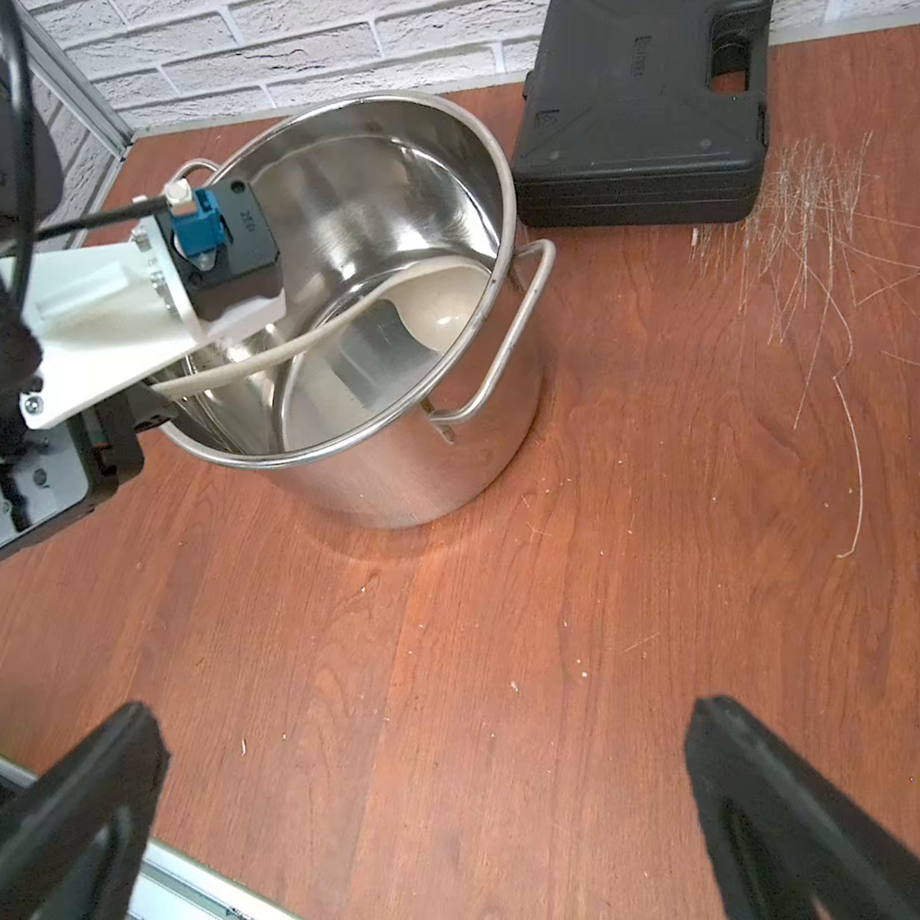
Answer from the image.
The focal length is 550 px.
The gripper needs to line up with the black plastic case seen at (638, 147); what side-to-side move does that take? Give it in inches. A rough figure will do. right by 6 in
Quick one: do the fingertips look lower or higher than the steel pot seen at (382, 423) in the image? lower
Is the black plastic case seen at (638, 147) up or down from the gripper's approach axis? up
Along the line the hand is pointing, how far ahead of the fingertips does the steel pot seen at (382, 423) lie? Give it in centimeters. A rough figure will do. approx. 19 cm
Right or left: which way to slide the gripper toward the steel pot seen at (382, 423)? left
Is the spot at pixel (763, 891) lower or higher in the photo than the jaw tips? lower
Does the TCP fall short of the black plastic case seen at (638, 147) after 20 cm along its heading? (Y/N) Y
